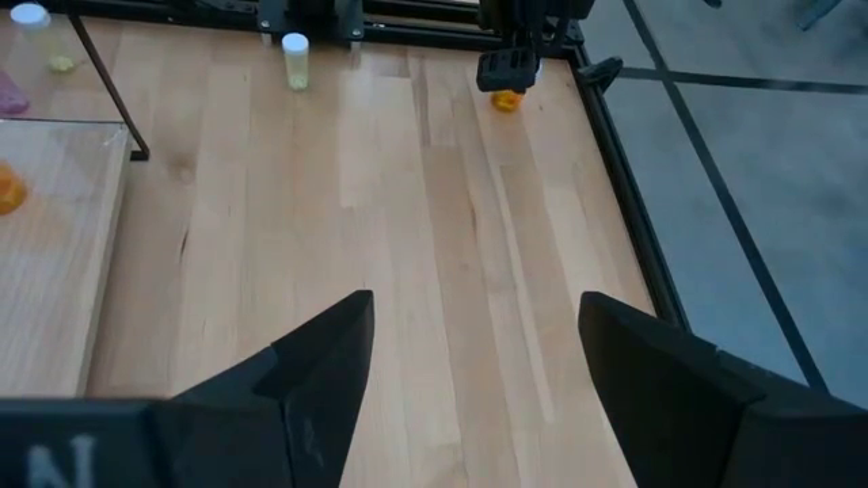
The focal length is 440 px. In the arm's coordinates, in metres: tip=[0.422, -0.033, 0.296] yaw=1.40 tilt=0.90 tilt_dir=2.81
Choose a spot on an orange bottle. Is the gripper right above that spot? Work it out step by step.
Orange bottle: at (14, 190)
Spot straight below the gripper: (376, 440)
Offset right in the picture: about -0.299 m
Offset up in the picture: about 0.164 m
Picture right, in the arm's axes = (cos(yaw), sin(yaw)) = (cos(1.40), sin(1.40)) = (0.170, 0.985)
Picture up, in the arm's axes = (-sin(yaw), cos(yaw)) = (-0.985, 0.170)
Move = offset right * picture right + offset up * picture up = -0.299 * (0.170, 0.985) + 0.164 * (-0.985, 0.170) = (-0.212, -0.267) m
New position = tip + move = (0.422, -0.033) + (-0.212, -0.267) = (0.210, -0.300) m
Length of the move = sqrt((-0.212)^2 + (-0.267)^2) = 0.341 m
Lined up (within 0.02 m)? 0.341 >= 0.02, so no
